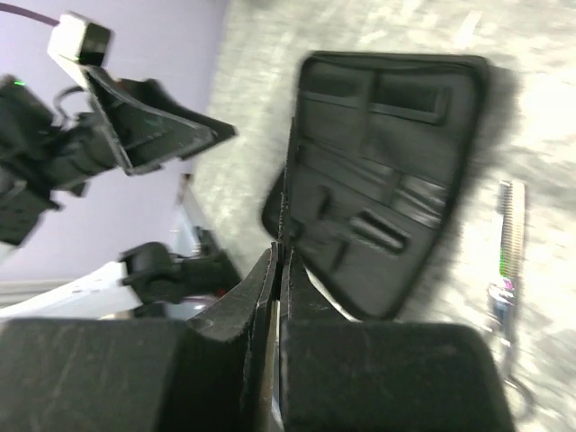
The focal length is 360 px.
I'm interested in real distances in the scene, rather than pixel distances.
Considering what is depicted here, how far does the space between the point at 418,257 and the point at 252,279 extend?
192 mm

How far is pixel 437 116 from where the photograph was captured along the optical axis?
0.26m

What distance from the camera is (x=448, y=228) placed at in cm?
26.3

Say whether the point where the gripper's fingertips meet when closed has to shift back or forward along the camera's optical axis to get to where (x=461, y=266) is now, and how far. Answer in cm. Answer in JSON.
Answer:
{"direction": "forward", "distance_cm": 10.4}

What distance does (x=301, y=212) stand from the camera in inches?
15.11

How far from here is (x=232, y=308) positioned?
0.09 m

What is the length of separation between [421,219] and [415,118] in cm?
7.8

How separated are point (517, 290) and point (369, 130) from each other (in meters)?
0.17

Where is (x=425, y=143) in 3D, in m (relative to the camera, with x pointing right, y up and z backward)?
(0.099, 0.053, -0.267)

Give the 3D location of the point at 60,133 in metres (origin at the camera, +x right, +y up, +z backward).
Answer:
(-0.237, 0.082, -0.355)

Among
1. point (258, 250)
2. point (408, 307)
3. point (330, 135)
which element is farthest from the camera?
point (258, 250)

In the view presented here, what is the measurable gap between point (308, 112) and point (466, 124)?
0.647 feet

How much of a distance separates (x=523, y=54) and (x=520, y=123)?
0.04 m

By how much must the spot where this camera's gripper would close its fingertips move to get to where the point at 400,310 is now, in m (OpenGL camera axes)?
(0.087, -0.056, -0.121)

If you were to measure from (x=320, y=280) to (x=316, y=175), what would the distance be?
0.11 meters

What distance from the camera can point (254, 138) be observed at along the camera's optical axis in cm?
53.1

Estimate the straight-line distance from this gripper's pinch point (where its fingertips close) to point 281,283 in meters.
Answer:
0.04

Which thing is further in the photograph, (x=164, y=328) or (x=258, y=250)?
(x=258, y=250)

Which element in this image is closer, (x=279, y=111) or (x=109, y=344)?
(x=109, y=344)

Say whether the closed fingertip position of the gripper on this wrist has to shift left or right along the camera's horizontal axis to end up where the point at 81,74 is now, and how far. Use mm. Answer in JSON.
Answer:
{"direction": "left", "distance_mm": 185}

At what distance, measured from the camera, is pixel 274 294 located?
0.10 m

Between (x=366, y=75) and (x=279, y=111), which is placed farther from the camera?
(x=279, y=111)

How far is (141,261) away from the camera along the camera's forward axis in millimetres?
517

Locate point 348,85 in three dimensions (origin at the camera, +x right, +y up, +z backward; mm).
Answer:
(51, 122, -335)

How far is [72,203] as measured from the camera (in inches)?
28.18

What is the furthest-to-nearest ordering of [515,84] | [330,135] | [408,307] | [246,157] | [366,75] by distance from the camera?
[246,157] → [330,135] → [366,75] → [408,307] → [515,84]

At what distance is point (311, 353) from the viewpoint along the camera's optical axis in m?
0.03
